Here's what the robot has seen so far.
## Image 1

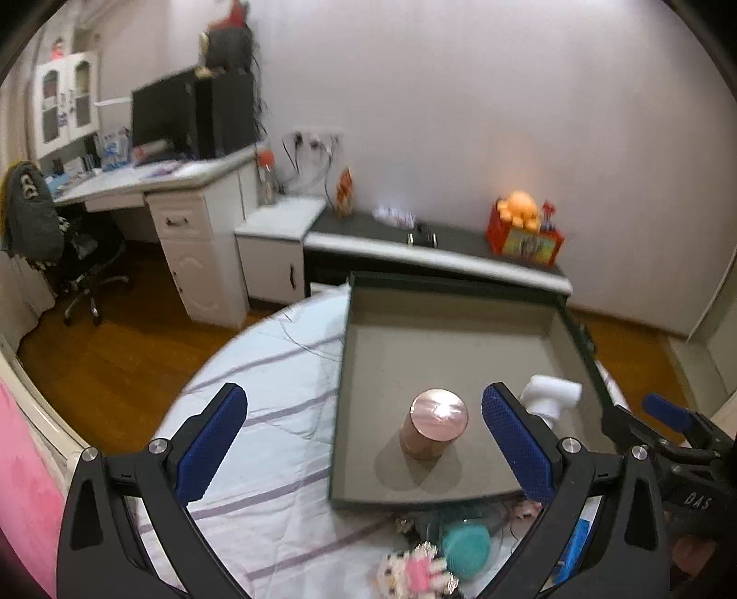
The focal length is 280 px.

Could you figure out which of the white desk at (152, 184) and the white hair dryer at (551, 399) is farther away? The white desk
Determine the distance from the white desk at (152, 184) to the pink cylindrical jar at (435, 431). 111.8 cm
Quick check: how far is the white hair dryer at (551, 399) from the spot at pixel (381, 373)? 17.2 cm
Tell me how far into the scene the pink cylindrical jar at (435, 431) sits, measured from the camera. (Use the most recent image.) 18.2 cm
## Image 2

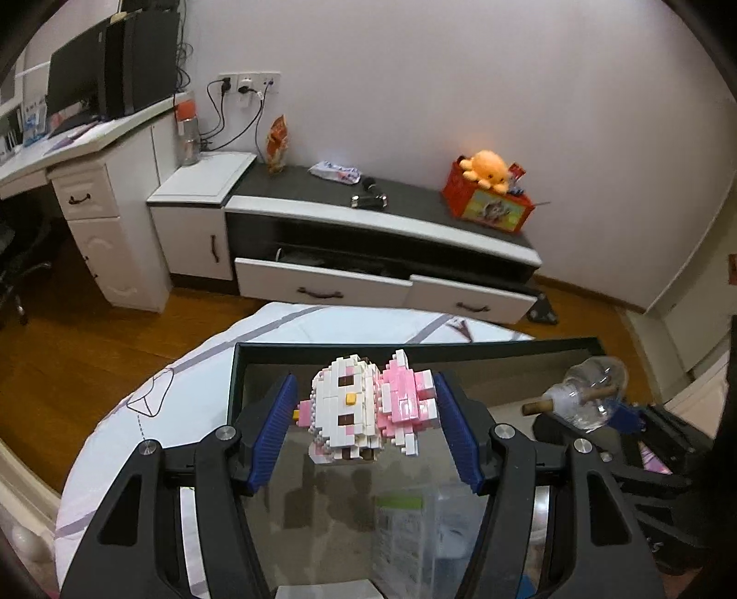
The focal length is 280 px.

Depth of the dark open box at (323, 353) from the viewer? 13.8 cm
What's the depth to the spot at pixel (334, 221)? 81.8 cm
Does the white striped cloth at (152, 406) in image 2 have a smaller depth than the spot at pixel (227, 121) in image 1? Yes
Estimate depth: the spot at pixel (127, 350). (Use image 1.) 103.2 cm
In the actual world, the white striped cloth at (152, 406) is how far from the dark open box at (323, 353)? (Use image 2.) 12.1 cm
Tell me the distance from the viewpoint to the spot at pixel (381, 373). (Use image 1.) 27.7 cm
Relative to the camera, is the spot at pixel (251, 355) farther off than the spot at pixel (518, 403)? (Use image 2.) No
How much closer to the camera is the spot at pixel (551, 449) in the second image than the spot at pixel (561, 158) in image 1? 89.1 cm
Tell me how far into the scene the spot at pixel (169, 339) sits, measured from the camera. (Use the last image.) 86.2 cm
